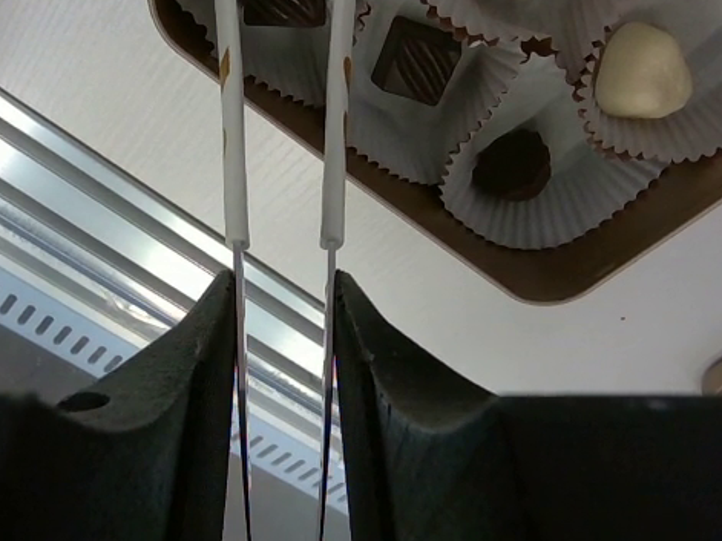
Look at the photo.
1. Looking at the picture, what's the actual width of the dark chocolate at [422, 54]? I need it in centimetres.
2.6 cm.
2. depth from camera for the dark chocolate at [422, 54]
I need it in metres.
0.213 m.
